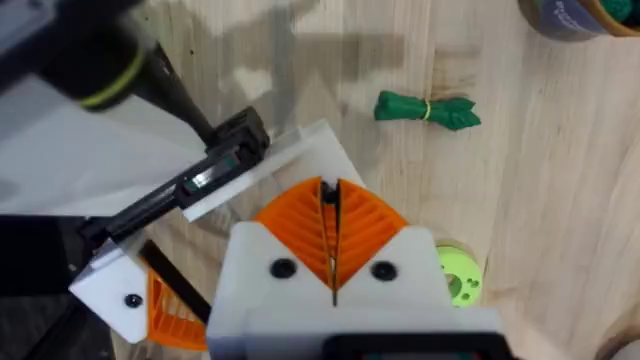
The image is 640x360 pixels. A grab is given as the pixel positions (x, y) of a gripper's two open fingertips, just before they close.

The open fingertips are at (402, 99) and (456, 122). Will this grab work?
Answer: No

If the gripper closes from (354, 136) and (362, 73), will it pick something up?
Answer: No

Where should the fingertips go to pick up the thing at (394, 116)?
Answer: [[420, 129], [428, 88]]

